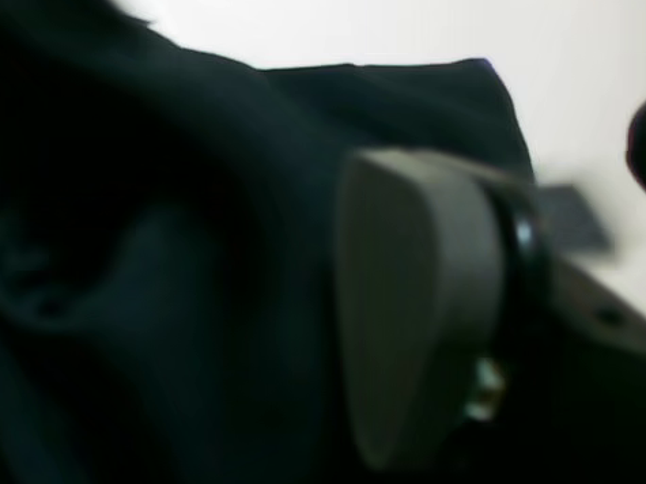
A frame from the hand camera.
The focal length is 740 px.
[request] Pixel column 255, row 3 — depth in millimeters? A rough figure will do. Use a full sentence.
[reply] The estimated depth of pixel column 255, row 3 from the camera is 295 millimeters.
[request] Where along the depth axis is pixel column 592, row 42, counting from the camera in millimeters? A rough figure will do. Use a full sentence.
[reply] Measured from the camera, pixel column 592, row 42 is 452 millimeters away.
[request] what is distance between pixel column 165, row 4 and pixel column 581, row 196
Use millimeters. A rough figure will do. Use a full sentence.
[reply] The straight-line distance between pixel column 165, row 4 and pixel column 581, row 196 is 234 millimeters.
[request] Distance of pixel column 614, row 248 from the lens in millimeters? A rough figure will do. Use a full sentence.
[reply] The distance between the lens and pixel column 614, row 248 is 404 millimeters.
[request] Would you say pixel column 286, row 63 or pixel column 581, row 196 is farther from the camera? Use a full sentence.
[reply] Between pixel column 286, row 63 and pixel column 581, row 196, the one lying at greater depth is pixel column 581, row 196.
[request] How far off is pixel column 642, row 19 from whoever took this picture in millimeters? A rough figure will do. Use a full sentence.
[reply] From the viewpoint of this photo, pixel column 642, row 19 is 500 millimeters away.
[request] distance from camera to pixel column 165, row 4 in millimeters? A rough figure will do. Tell me briefly.
[reply] The depth of pixel column 165, row 4 is 265 millimeters.
